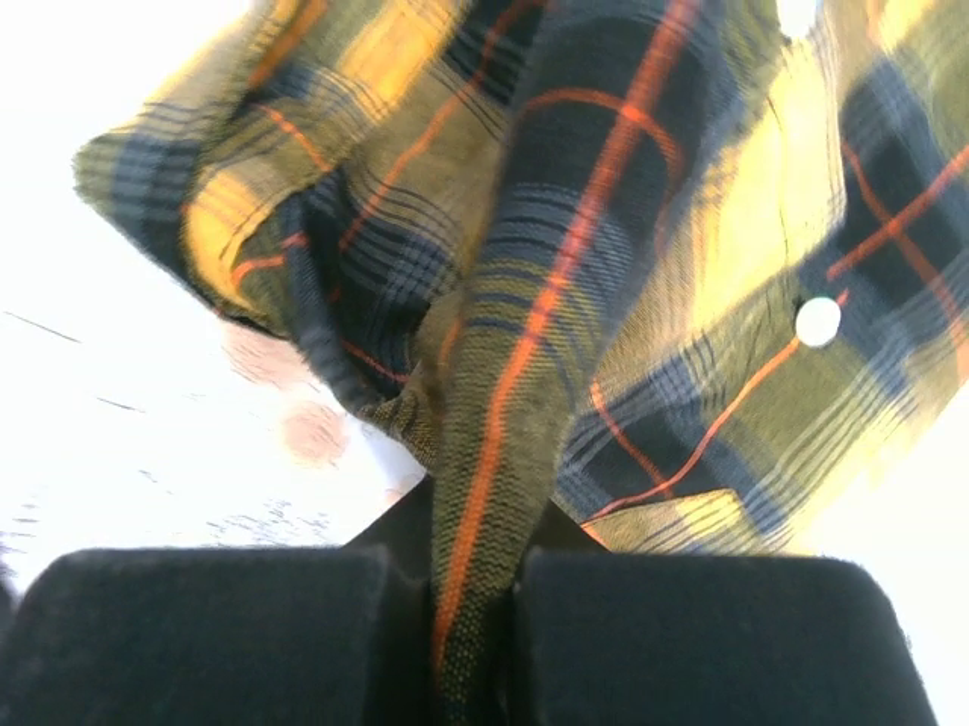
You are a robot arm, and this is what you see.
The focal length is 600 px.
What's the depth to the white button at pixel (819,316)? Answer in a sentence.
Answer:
Looking through the camera, the white button at pixel (819,316) is about 189 millimetres away.
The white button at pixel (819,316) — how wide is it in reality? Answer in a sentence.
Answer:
The true width of the white button at pixel (819,316) is 14 millimetres.
